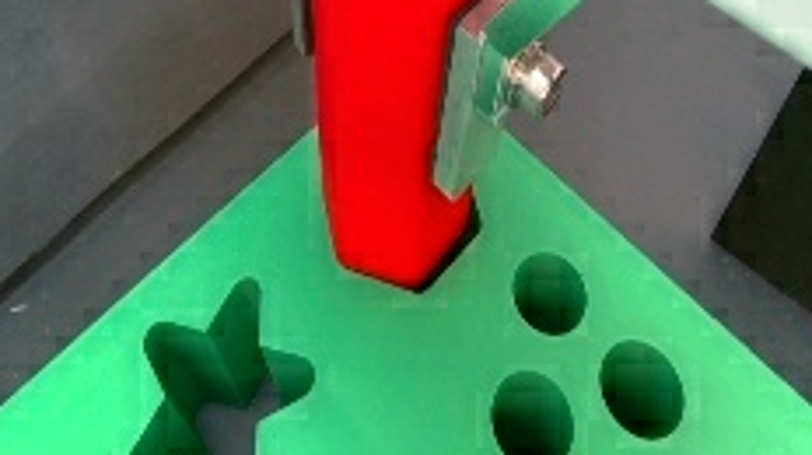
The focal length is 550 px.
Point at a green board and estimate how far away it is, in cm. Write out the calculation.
Pixel: (551, 435)
Endpoints: (22, 390), (789, 390)
Apparent size = 789 − 22 = 767 px
Physical size ≈ 22.2 cm
Distance from the camera = focal length × physical size ÷ apparent size = 550 × 22.2 ÷ 767 = 15.9 cm
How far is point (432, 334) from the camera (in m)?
0.165
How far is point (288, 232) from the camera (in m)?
0.188
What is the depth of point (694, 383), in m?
0.150
